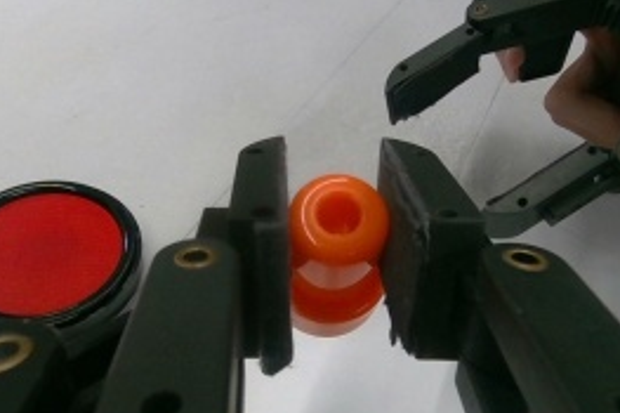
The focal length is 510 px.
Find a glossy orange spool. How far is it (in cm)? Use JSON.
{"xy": [340, 220], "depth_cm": 10.5}
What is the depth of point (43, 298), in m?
0.175
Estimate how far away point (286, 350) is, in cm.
8.9
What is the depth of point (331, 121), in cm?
28.1
